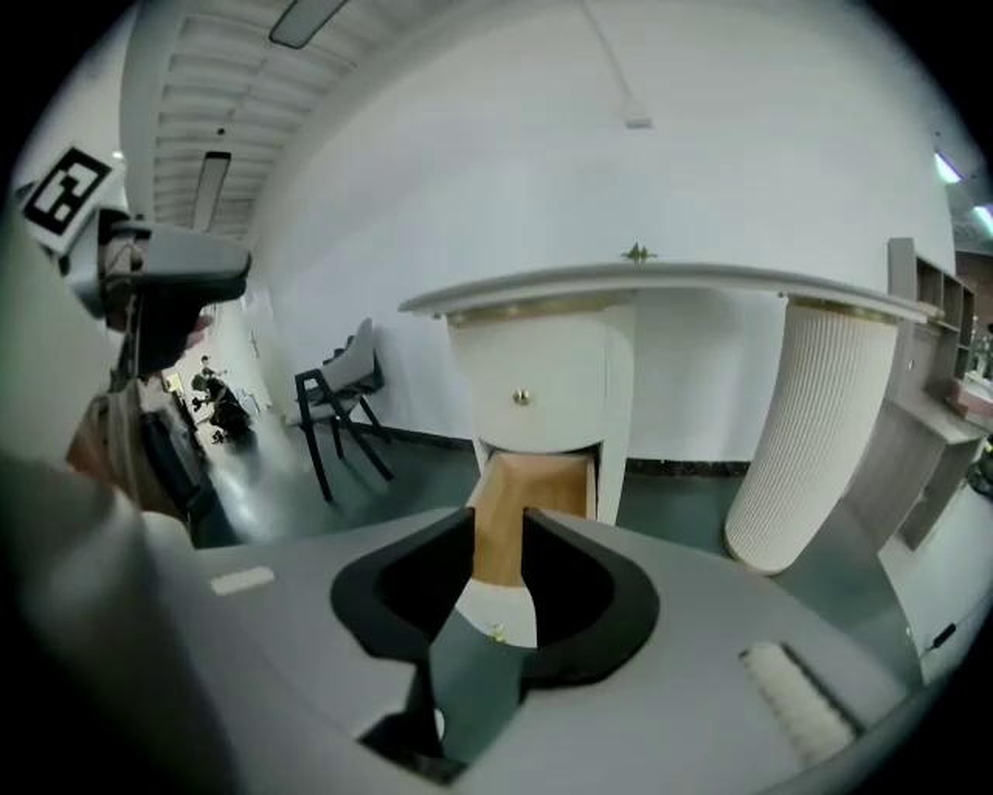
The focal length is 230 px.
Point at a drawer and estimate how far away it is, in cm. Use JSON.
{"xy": [536, 373], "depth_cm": 34.1}
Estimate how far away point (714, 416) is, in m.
0.67
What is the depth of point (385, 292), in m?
1.03
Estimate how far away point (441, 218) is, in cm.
78.6
